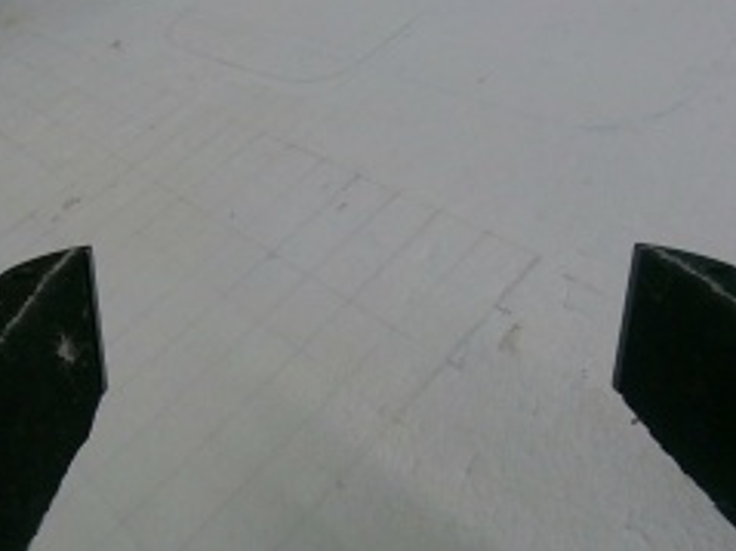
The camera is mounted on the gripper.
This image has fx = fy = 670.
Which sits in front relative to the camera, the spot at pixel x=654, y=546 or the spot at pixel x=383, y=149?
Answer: spot at pixel x=654, y=546
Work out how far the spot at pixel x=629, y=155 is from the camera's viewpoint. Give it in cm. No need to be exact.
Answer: 24
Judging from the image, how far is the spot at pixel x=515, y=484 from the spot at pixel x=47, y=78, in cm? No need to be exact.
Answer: 34
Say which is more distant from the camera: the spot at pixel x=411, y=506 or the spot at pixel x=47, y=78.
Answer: spot at pixel x=47, y=78
